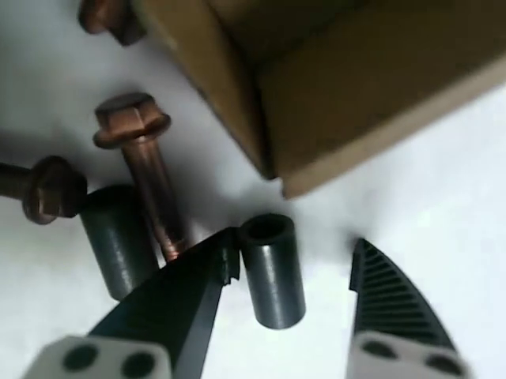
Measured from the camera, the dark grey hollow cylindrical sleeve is 124 mm away.
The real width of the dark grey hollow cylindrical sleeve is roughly 20 mm.
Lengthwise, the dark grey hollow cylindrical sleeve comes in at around 43 mm.
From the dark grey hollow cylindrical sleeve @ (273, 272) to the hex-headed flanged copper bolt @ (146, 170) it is 54 mm.
